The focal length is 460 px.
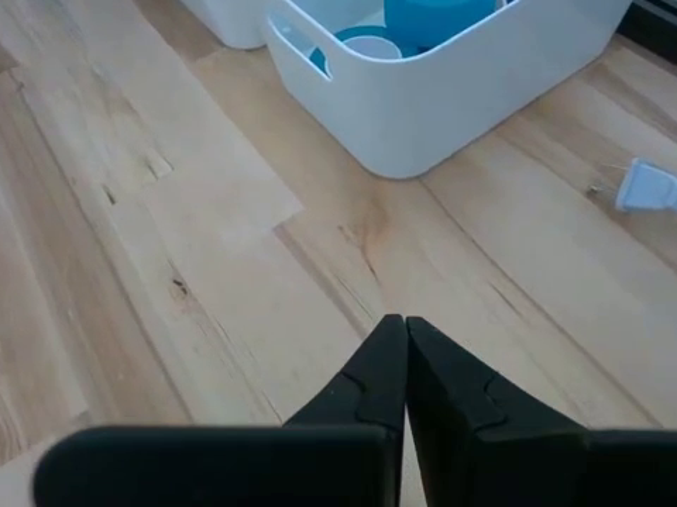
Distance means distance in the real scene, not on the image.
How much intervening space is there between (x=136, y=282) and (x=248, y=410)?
0.089m

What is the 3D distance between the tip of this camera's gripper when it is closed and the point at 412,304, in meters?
0.100

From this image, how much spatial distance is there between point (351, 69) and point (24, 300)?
0.639ft

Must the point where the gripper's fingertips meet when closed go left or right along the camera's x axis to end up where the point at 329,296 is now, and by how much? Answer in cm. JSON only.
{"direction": "left", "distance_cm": 2.0}

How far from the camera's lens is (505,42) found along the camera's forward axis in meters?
0.192

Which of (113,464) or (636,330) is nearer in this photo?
(113,464)

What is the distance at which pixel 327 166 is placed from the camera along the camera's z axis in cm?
25.3

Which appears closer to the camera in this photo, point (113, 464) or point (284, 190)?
point (113, 464)

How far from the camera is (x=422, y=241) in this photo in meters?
0.223

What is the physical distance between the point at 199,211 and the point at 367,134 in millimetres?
99

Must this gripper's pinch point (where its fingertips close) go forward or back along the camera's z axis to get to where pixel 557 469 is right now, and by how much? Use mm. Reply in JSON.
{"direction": "back", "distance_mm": 70}

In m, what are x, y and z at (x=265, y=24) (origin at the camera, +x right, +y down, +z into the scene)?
(-0.037, -0.117, 0.236)

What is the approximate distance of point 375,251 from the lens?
8.79 inches

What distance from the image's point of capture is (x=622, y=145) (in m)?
0.235

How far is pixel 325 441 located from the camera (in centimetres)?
3.4

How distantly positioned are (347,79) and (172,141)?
133mm

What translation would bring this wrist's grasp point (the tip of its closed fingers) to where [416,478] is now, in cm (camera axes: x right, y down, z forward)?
(1.3, 6.6, 6.4)

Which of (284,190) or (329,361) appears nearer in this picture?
(329,361)

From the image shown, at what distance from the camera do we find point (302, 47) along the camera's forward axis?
0.831ft

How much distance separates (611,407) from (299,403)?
12.5 cm

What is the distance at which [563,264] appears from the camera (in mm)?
207

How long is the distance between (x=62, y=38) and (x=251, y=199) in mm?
220

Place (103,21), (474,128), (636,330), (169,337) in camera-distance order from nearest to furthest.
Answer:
1. (636,330)
2. (169,337)
3. (474,128)
4. (103,21)

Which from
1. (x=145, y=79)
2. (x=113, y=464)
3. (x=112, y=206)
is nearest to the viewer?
(x=113, y=464)

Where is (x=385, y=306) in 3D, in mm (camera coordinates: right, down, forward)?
(22, 24, 208)

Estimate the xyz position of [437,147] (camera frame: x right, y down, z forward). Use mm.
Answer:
(50, -53, 228)

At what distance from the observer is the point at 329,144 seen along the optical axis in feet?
0.855
